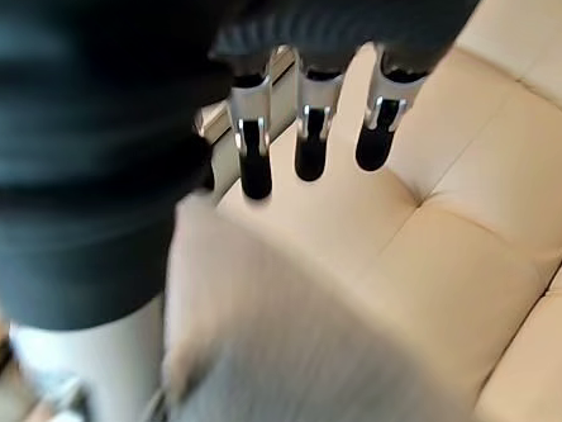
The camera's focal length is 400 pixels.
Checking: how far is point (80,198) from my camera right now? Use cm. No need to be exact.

6 centimeters

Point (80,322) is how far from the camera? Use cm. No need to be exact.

8 centimeters

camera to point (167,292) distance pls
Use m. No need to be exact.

0.10 meters

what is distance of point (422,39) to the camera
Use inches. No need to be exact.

3 inches

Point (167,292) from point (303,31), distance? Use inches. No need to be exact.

3 inches

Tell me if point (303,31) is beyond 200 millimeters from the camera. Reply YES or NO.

NO

